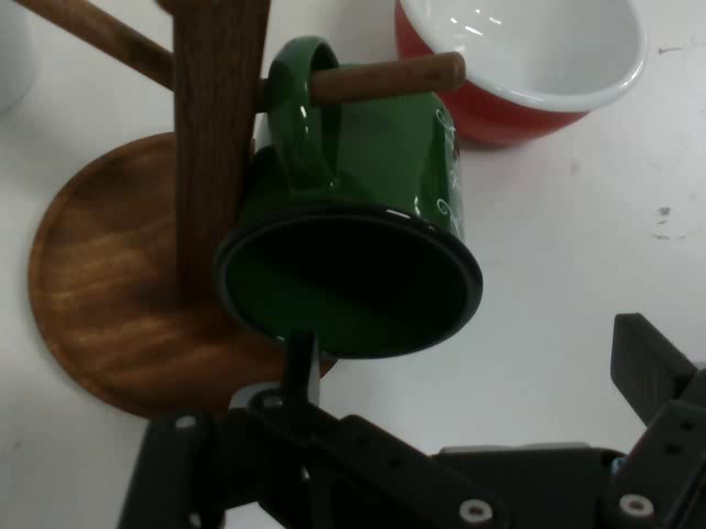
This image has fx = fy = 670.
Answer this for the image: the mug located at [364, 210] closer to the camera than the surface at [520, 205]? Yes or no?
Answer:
yes
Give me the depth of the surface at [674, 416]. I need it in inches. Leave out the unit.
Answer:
5
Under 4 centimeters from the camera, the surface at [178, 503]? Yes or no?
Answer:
no
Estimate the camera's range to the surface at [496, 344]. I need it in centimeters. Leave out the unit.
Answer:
34
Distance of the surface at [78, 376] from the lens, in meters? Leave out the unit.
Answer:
0.29
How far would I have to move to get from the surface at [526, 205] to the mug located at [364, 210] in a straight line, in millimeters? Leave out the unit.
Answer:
197
